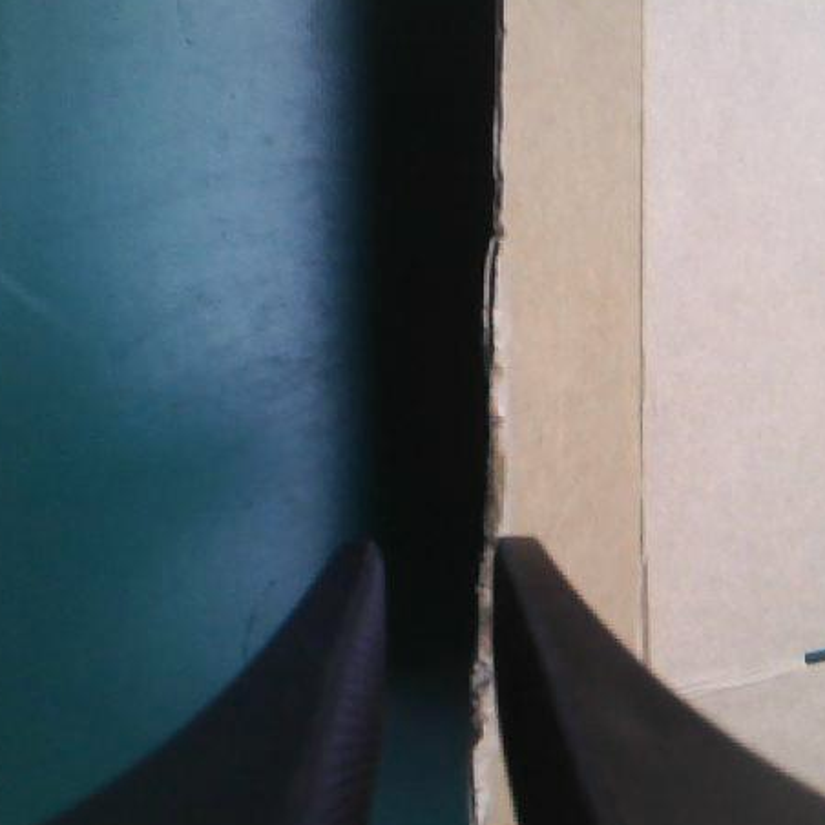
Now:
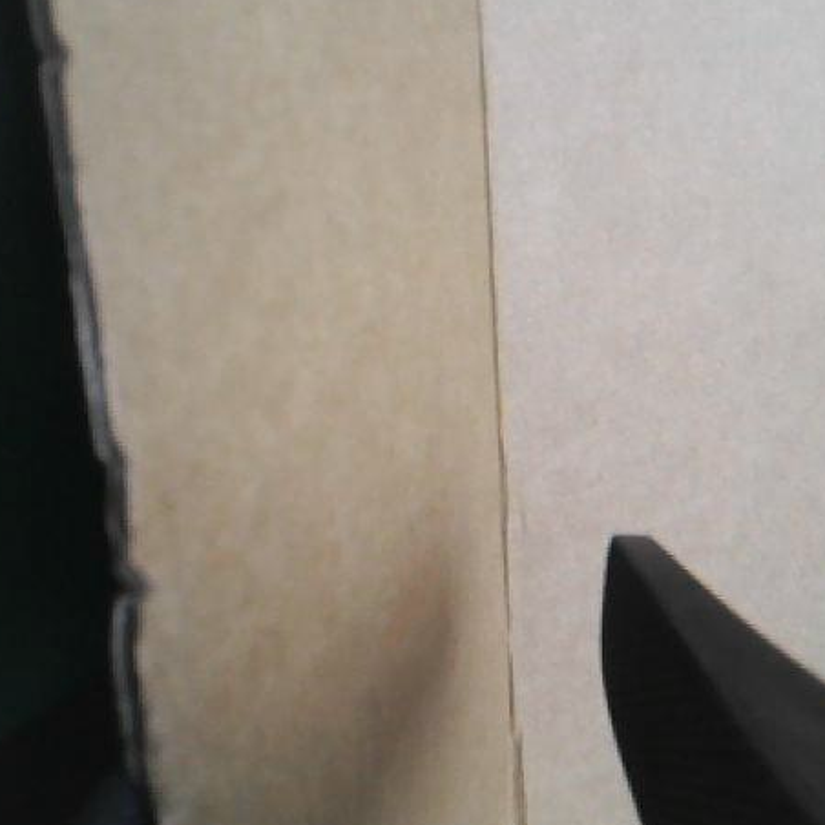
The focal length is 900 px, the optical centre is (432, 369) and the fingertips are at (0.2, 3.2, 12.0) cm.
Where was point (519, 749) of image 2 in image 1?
[645, 569]
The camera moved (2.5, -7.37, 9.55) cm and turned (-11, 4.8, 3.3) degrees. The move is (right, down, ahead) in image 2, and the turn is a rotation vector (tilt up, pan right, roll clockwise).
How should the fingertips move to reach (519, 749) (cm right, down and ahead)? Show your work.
Match in image 1: (645, 569)
Lens distortion: small
Without the rotation = (645, 569) rotated by (11, -4.8, -3.3) degrees = (569, 381)
Disparity in y = 381 - 749 = -368 px
Pixels from centre = 381 - 369 = 12 px
Depth = (focal length * move down - pixels from centre * move ahead) / disparity = (900 * (-7.37) - 12 * 9.55) / (-368) = (-6633 - 114.6) / (-368) = -6747.6 / (-368) = 18.3 cm
Right of the camera = (x - centre x) * depth / focal length = (519 - 432) * 18.3 / 900 = 1.8 cm
Down from the camera = (y - centre y) * depth / focal length = (749 - 369) * 18.3 / 900 = 7.7 cm
Offset = (right, down, depth) - fingertips = (1.8, 7.7, 18.3) - (0.2, 3.2, 12.0) = (1.6, 4.5, 6.3) cm
Would closing now pinch that exact spot? no
